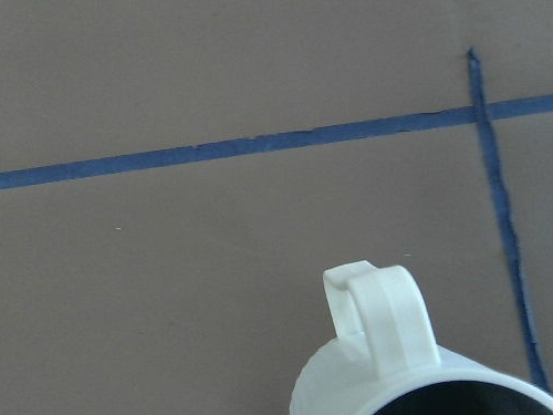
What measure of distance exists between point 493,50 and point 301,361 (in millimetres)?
211

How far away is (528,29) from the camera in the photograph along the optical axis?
0.304 metres

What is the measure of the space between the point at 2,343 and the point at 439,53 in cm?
30.0

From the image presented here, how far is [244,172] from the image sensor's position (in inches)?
11.66

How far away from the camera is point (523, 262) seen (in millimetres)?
289

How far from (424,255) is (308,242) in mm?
65

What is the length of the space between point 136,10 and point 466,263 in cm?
24.2

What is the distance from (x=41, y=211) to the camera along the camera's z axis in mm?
294

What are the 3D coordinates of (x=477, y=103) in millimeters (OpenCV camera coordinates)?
(116, -60, 299)

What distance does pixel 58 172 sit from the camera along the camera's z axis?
0.297m

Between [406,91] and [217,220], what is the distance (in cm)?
13.3

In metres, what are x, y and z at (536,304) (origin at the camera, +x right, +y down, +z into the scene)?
(0.144, 0.054, 0.286)

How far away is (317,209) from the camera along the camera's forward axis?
0.293 m

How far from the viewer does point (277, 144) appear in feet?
0.978

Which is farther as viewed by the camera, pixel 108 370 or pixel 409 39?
pixel 409 39

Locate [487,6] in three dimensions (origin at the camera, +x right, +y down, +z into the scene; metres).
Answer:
(0.124, -0.119, 0.306)

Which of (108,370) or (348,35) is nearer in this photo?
(108,370)

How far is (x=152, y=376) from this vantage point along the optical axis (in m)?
0.283

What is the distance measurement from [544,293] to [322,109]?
162 mm

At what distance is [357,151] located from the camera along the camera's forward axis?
0.297 m
